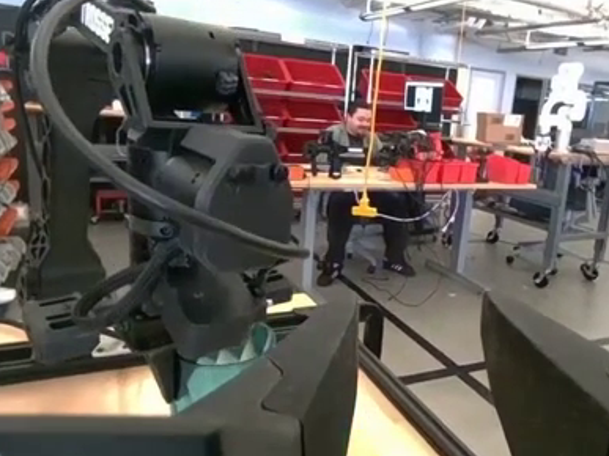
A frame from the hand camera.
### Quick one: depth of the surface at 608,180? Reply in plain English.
Seen from the camera, the surface at 608,180 lies at a depth of 339.8cm.

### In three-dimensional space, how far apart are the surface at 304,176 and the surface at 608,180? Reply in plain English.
The distance from the surface at 304,176 to the surface at 608,180 is 227.8cm.

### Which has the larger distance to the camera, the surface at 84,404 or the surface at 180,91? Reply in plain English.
Checking the surface at 84,404 against the surface at 180,91, the farther from the camera turns out to be the surface at 84,404.

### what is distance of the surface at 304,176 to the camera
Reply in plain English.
The picture puts the surface at 304,176 at a depth of 272.9cm.

